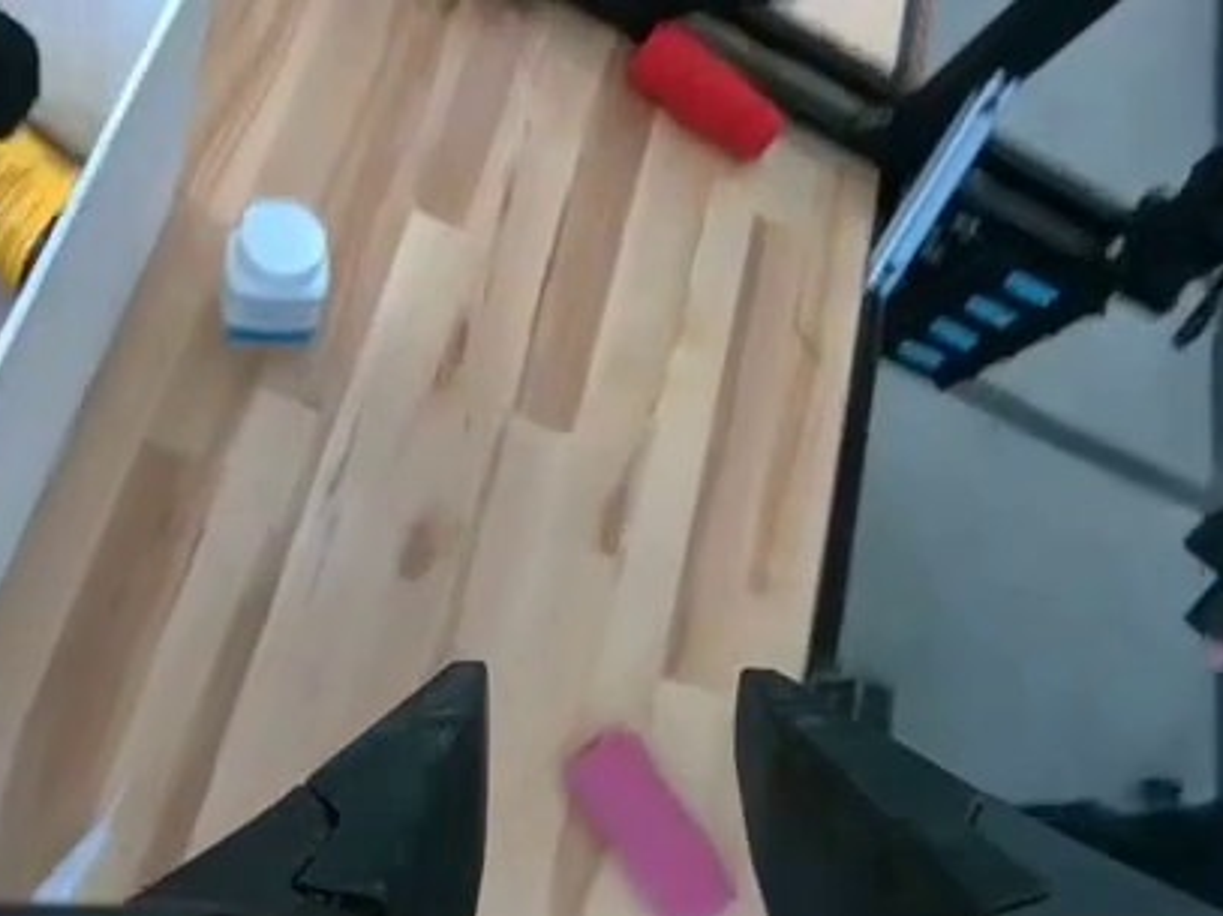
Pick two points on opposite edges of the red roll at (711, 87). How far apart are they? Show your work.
Physical size ≈ 4.7 cm
Edges: (683, 122), (729, 66)
Size in the image = √((729 − 683)² + (122 − 66)²) = 72 px
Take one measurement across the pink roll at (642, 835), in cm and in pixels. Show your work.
Physical size ≈ 4.4 cm
Edges: (614, 855), (683, 808)
Size in the image = √((683 − 614)² + (855 − 808)²) = 83 px
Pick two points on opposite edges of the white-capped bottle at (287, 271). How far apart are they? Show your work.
Physical size ≈ 4.8 cm
Edges: (226, 271), (329, 271)
Size in the image = 329 − 226 = 103 px
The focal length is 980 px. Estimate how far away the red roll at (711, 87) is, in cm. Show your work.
Depth = focal length × physical size ÷ size in the image = 980 × 4.7 ÷ 72 = 64.0 cm
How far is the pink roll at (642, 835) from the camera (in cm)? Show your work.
Depth = focal length × physical size ÷ size in the image = 980 × 4.4 ÷ 83 = 52.0 cm
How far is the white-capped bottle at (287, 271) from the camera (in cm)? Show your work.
Depth = focal length × physical size ÷ size in the image = 980 × 4.8 ÷ 103 = 45.7 cm
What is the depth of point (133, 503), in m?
0.486
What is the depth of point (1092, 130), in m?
2.234
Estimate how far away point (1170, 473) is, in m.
2.035
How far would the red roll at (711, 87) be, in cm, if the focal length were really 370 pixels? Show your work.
Depth = focal length × physical size ÷ size in the image = 370 × 4.7 ÷ 72 = 24.2 cm
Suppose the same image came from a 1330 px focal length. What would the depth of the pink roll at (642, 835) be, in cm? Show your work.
Depth = focal length × physical size ÷ size in the image = 1330 × 4.4 ÷ 83 = 70.5 cm
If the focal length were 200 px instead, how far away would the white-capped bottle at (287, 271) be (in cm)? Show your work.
Depth = focal length × physical size ÷ size in the image = 200 × 4.8 ÷ 103 = 9.3 cm
